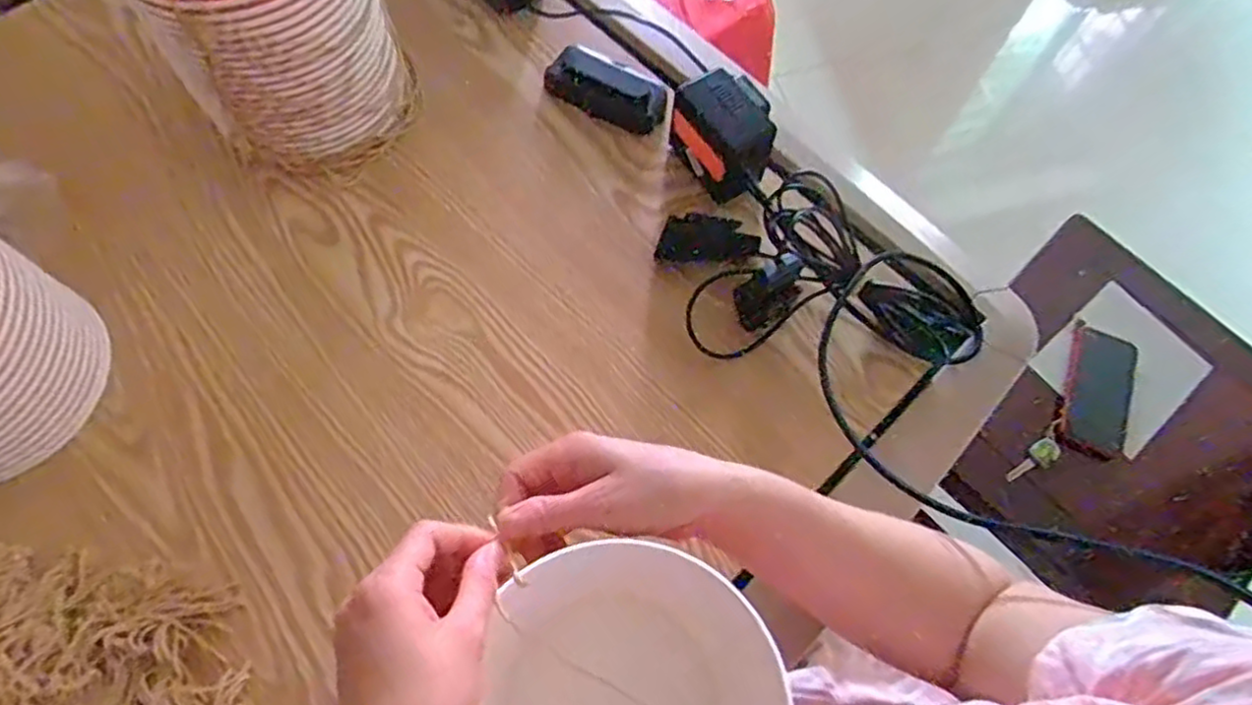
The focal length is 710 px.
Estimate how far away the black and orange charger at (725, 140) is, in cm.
58.4
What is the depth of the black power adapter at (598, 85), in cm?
63.1
